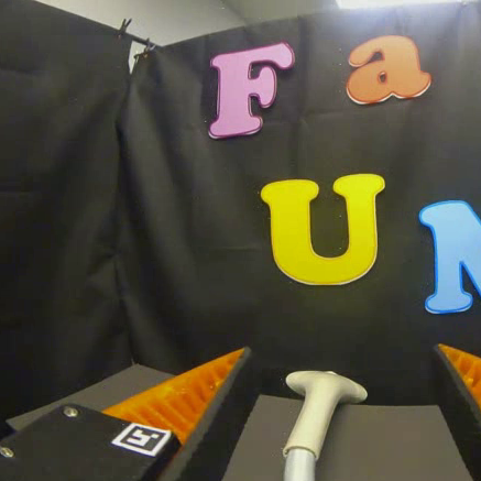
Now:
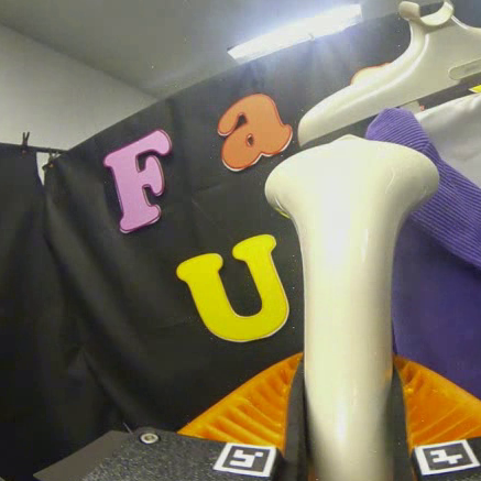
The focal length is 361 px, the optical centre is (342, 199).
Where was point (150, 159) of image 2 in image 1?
[266, 69]
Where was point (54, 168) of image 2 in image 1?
[148, 59]
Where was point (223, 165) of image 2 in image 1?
[346, 95]
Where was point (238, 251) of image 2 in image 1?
[339, 185]
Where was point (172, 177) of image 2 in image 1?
[285, 93]
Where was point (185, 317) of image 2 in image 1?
[254, 243]
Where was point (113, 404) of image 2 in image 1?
[127, 328]
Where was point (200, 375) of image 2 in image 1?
[248, 311]
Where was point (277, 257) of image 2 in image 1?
[380, 201]
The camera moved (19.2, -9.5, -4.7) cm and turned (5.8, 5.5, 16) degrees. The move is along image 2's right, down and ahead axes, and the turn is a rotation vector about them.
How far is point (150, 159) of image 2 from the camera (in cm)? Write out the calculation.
Match in image 1: (266, 69)
Lens distortion: too large to triangulate
Estimated depth ≈ 99.4 cm
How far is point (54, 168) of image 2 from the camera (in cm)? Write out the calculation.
Match in image 1: (148, 59)
Lens distortion: too large to triangulate
Estimated depth ≈ 99.8 cm
